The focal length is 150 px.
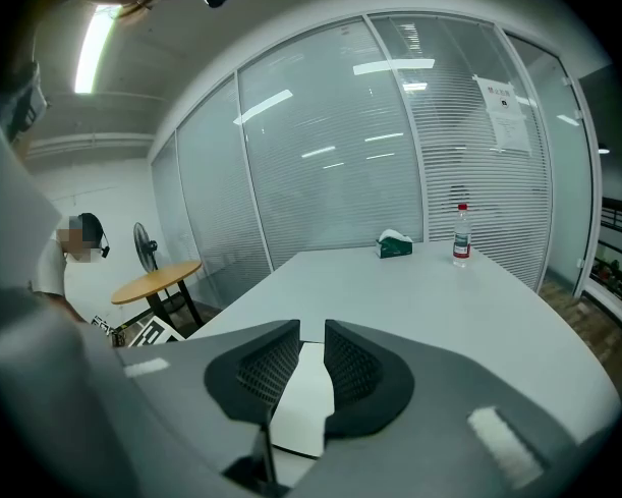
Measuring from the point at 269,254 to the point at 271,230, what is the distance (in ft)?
0.620

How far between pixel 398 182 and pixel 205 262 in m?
1.944

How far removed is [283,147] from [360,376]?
1.081m

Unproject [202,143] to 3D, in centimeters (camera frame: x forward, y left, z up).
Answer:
(106.9, 101.8, 97.7)

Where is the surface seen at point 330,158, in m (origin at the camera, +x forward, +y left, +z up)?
(0.784, -0.109, 0.514)

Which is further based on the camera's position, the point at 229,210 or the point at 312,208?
the point at 229,210

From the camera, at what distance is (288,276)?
2.235ft

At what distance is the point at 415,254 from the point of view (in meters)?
0.618

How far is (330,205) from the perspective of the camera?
0.876m

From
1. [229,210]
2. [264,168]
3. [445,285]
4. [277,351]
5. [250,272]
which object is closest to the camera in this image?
[277,351]

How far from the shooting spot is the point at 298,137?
80.1 centimetres

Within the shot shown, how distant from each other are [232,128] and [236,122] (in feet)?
0.193

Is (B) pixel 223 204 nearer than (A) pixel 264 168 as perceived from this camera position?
No

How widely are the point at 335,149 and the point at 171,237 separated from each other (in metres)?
2.404

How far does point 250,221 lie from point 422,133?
1.236m

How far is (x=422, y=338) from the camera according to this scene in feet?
0.787

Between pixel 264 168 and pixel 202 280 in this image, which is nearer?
pixel 264 168

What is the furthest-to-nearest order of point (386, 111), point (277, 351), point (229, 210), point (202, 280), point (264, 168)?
point (202, 280) > point (229, 210) > point (264, 168) > point (386, 111) > point (277, 351)

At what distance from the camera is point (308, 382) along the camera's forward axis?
219mm

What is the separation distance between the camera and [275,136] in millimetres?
846

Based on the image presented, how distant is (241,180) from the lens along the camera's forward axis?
1036 millimetres

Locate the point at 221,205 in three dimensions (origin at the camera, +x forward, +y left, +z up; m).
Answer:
(1.186, 0.776, 0.375)

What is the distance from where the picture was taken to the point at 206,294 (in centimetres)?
181.0
